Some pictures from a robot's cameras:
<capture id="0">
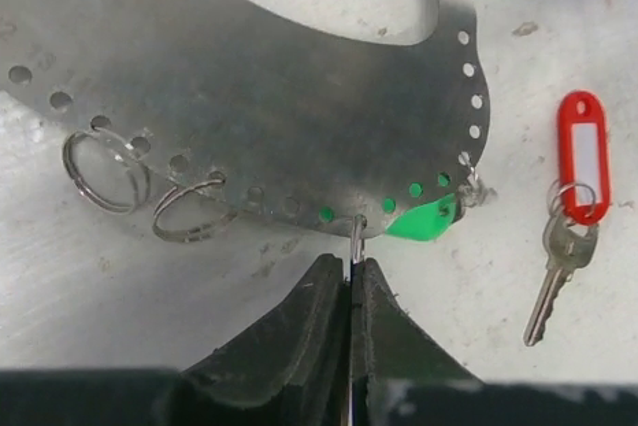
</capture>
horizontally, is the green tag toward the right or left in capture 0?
right
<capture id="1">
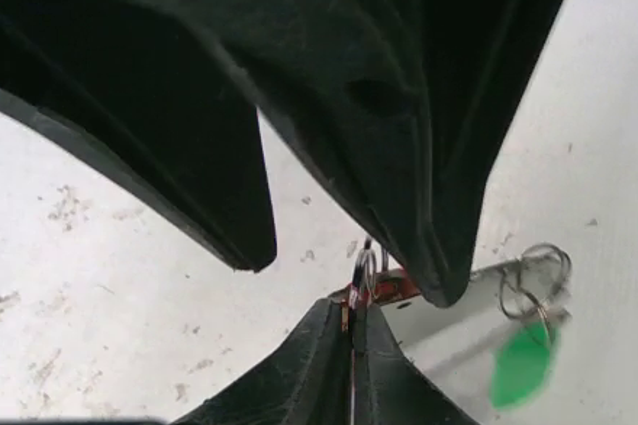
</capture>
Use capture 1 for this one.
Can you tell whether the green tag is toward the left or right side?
right
